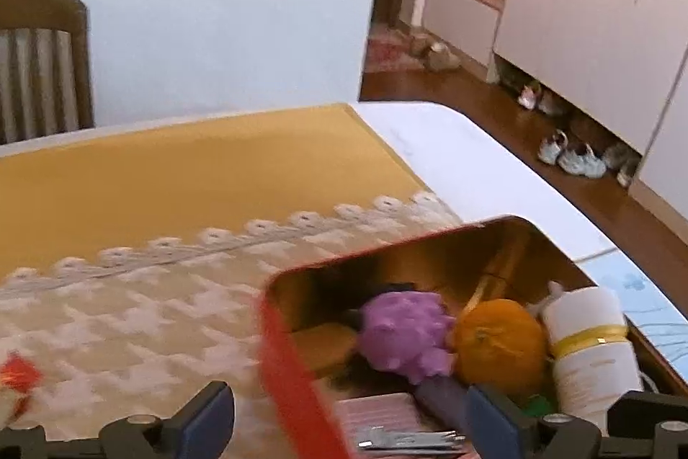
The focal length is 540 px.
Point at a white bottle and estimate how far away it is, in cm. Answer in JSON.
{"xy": [589, 351], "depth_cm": 25.0}
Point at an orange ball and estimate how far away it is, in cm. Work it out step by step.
Pixel: (500, 345)
Opposite edges: (452, 350), (550, 348)
Size in the image = √((550 − 452)² + (350 − 348)²) = 98 px
True size ≈ 5.2 cm
Distance from the camera = focal length × true size / size in the image = 540 × 5.2 / 98 = 28.7 cm
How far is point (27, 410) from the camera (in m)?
0.251
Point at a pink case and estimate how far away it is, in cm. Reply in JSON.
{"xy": [381, 419], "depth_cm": 26.8}
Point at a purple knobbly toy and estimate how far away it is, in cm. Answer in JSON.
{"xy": [406, 333], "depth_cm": 26.9}
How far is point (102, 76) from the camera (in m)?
1.031
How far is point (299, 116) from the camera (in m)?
0.515
